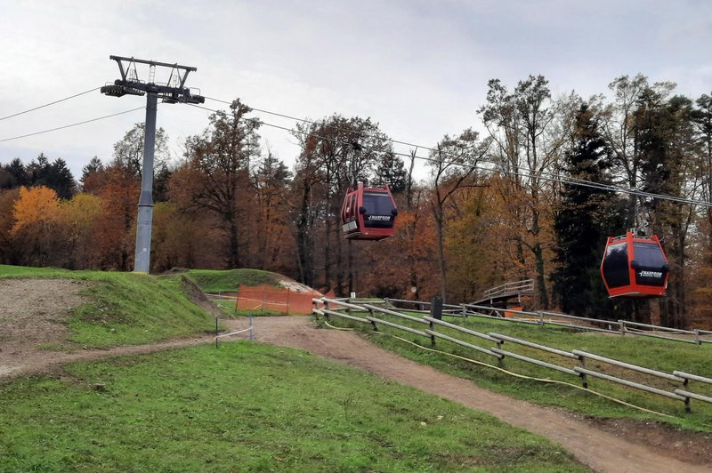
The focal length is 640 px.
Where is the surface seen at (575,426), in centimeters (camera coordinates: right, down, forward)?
(526, 456, 1537)

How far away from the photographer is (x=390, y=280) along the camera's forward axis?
201ft

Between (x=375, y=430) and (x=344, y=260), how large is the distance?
175ft

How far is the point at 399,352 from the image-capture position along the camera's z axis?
72.6 ft

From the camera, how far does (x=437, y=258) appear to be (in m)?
59.0

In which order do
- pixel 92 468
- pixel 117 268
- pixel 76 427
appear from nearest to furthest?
pixel 92 468 < pixel 76 427 < pixel 117 268

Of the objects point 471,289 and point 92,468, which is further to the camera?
point 471,289

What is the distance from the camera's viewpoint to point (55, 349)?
15.2 metres

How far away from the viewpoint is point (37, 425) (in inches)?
377

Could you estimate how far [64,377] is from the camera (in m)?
12.5

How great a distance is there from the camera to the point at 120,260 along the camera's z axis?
6900cm

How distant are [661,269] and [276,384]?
680 inches

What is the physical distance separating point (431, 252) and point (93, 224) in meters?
36.3

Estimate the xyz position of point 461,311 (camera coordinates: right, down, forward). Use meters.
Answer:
(6.86, 4.89, 41.69)

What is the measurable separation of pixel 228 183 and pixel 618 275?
43700mm

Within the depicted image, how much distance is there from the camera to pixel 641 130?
48469mm

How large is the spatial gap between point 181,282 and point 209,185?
118ft

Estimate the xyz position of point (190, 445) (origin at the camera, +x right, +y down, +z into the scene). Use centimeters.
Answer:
(-253, 319, 976)

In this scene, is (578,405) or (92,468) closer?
(92,468)

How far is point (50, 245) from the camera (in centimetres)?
6900

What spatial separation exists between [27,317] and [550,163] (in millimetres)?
41290

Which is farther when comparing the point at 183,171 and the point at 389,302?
the point at 183,171

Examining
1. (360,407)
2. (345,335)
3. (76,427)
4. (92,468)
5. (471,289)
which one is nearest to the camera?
(92,468)
